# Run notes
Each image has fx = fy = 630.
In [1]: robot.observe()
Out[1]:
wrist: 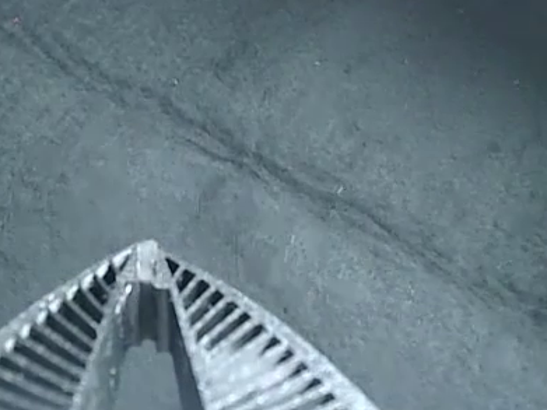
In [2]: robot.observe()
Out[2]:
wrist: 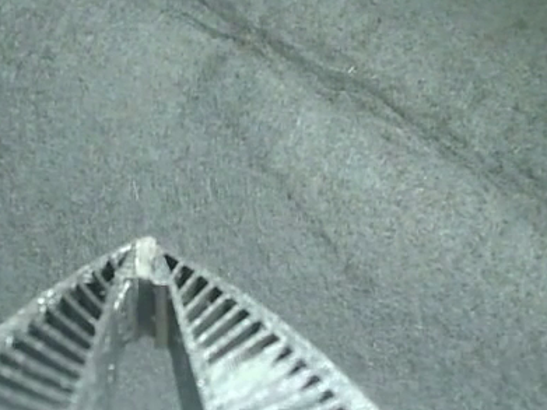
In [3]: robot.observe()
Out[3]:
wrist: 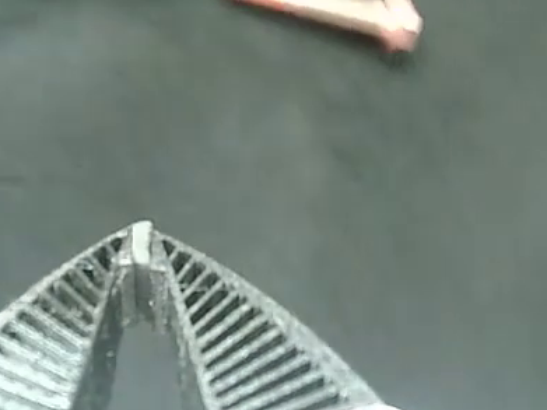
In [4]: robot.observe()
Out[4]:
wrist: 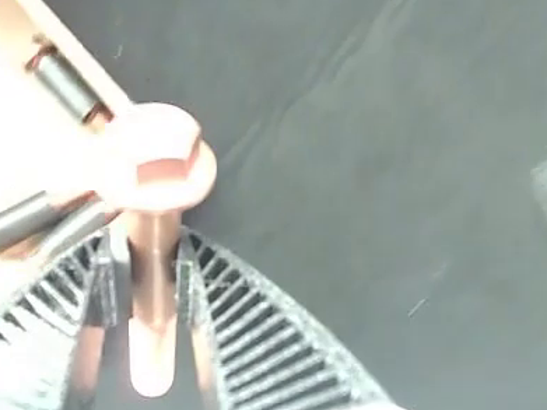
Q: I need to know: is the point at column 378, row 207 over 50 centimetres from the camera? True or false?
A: False
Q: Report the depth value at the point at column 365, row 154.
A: 32.9 centimetres
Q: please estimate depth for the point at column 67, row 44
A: 32.4 centimetres
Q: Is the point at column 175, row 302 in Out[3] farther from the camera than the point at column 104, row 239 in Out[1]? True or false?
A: False
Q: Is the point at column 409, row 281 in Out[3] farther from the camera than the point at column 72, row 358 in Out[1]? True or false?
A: True
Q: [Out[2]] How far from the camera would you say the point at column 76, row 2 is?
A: 23.4 centimetres
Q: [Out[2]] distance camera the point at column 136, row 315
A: 12.1 centimetres
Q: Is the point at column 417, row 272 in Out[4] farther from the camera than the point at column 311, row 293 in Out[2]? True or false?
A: True
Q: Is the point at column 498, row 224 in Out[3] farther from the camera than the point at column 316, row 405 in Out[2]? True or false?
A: True
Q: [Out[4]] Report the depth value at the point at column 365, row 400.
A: 9.1 centimetres
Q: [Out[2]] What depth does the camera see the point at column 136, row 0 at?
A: 24.0 centimetres
